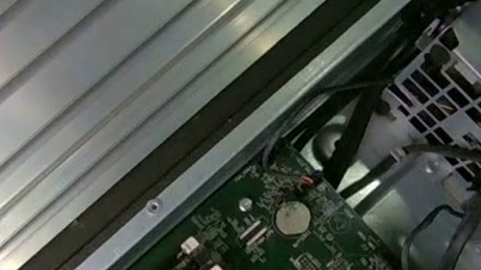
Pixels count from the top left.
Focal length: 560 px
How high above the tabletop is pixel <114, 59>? Roughly 0.0 centimeters
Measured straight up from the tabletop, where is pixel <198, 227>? Roughly 3.1 centimeters
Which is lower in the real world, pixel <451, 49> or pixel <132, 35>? Pixel <132, 35>
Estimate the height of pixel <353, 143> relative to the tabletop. Roughly 2.3 centimeters
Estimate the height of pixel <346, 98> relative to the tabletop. Roughly 1.6 centimeters
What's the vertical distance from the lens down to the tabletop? Roughly 35.5 centimeters
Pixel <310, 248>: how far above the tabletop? Roughly 3.2 centimeters
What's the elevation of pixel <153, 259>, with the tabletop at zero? Roughly 3.4 centimeters
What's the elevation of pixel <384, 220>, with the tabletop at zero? Roughly 1.8 centimeters
